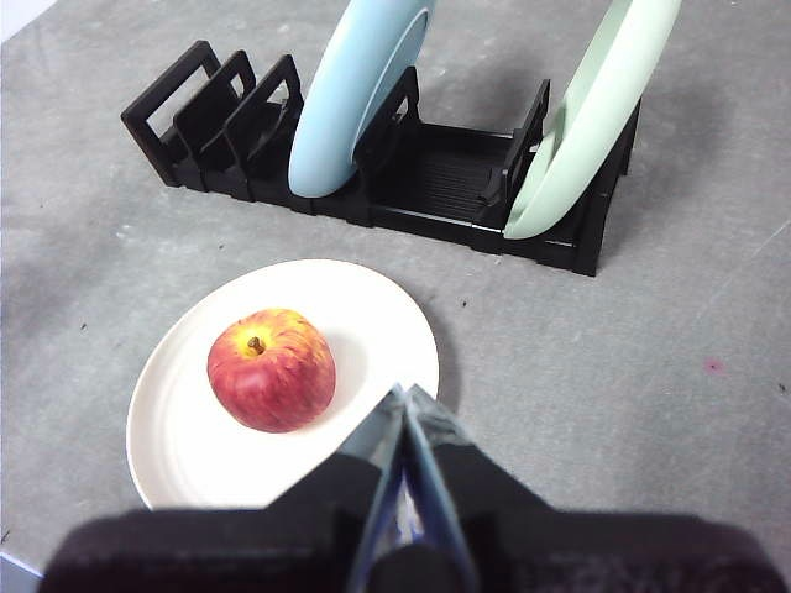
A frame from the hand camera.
(1) What does the apple located at (270,367) measure across in mm? A rough figure will do. Digits only.
Solution: 68
(2) what's the real distance the light blue plate located at (377,37) to the black plate rack located at (440,182)
I need it in mm. A rough figure will do. Digits only.
Solution: 163
(3) Which one is more in the foreground, the black plate rack located at (440,182) or the apple located at (270,367)?
Solution: apple
(4) How far is the light blue plate located at (377,37) from me, looking through this camera in mm? A rough figure will do. Digits only.
Solution: 325
